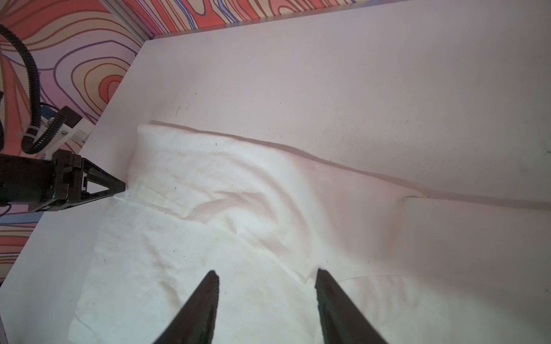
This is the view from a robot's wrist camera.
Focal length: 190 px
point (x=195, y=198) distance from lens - 29.3 centimeters
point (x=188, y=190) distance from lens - 30.4 centimeters
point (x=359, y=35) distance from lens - 27.5 centimeters
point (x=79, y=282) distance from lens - 33.6 centimeters
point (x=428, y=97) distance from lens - 20.9 centimeters
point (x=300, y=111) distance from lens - 27.0 centimeters
